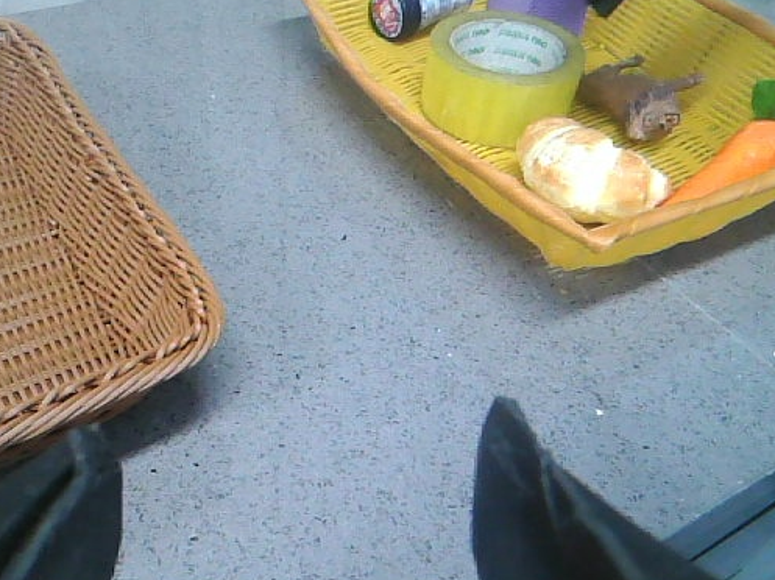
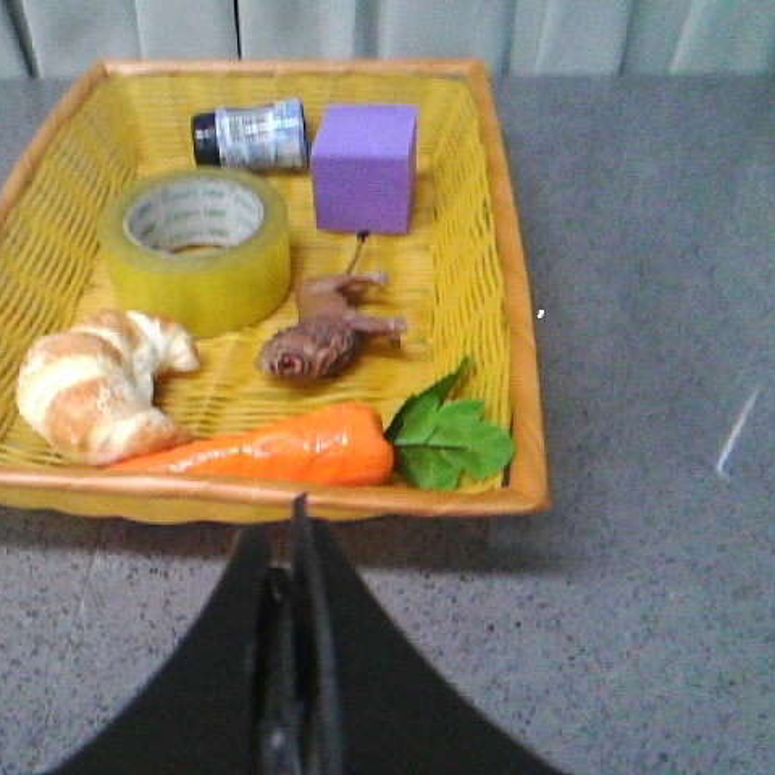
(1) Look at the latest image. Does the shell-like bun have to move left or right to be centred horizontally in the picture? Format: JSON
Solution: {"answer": "right"}
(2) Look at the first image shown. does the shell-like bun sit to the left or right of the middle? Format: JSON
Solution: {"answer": "right"}
